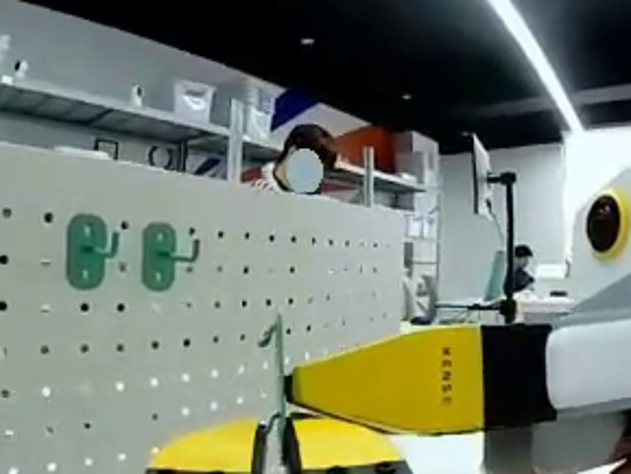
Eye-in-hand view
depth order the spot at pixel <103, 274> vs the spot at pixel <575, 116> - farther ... spot at pixel <575, 116>
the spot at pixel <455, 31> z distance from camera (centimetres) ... 328
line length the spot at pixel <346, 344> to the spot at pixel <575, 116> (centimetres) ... 516
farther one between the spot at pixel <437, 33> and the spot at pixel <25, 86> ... spot at pixel <437, 33>
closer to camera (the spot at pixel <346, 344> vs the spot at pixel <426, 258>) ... spot at pixel <346, 344>
